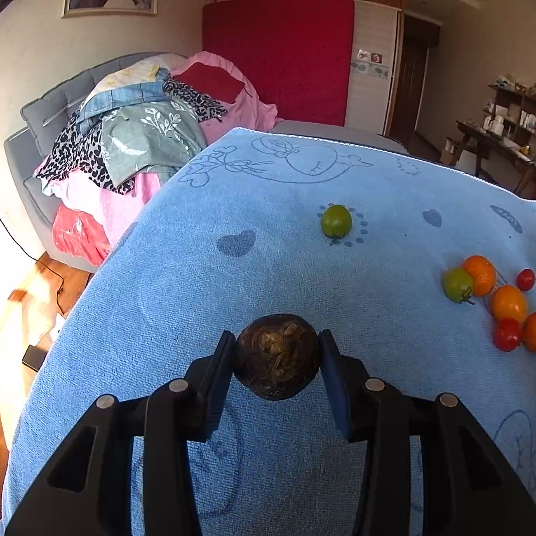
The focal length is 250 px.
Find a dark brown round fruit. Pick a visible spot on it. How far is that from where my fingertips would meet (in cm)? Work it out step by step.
Where the fingertips would meet: pixel (276, 338), depth ~ 13.1 cm
Dark brown round fruit: pixel (277, 359), depth ~ 10.1 cm
Ahead = object depth - fingertip depth = 10.1 - 13.1 = -3.0 cm
Right of the fingertips ~ 0.1 cm
Down from the fingertips ~ 0.1 cm
Straight-line distance = sqrt(ahead**2 + right**2 + down**2) = sqrt((-3.0)**2 + 0.1**2 + 0.1**2) = 3.0 cm
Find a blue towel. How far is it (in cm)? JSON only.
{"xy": [238, 289], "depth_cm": 18.3}
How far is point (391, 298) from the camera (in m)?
0.183
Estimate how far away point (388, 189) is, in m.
0.301
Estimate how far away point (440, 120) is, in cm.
294.9
